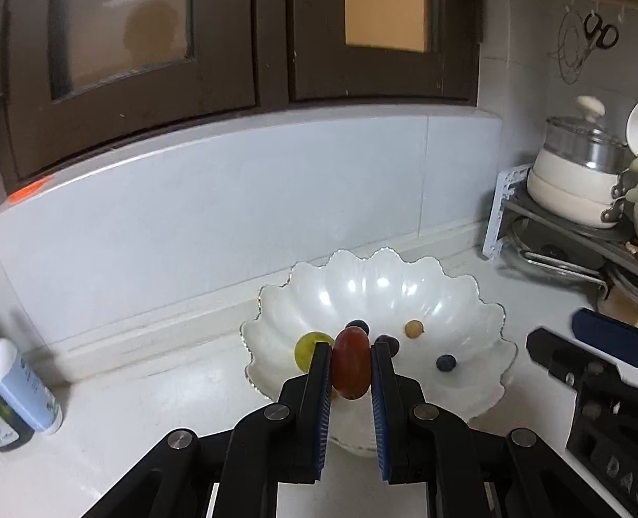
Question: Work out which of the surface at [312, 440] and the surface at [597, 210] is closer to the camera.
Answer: The surface at [312, 440] is nearer the lens.

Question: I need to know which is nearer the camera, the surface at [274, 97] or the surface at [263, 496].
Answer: It looks like the surface at [263, 496] is nearer.

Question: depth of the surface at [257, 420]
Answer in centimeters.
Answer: The camera is 7.4 centimetres from the surface at [257, 420].

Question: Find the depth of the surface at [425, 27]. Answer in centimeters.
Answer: Maybe 40.8 centimetres.

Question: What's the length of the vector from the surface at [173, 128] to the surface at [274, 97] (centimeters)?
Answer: Best guess: 13.2 centimetres.

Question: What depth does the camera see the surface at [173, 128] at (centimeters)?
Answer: Close to 33.6 centimetres.

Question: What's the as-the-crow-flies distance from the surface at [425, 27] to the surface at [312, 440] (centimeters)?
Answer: approx 57.4 centimetres

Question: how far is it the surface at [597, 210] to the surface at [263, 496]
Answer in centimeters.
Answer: The distance is about 49.8 centimetres.

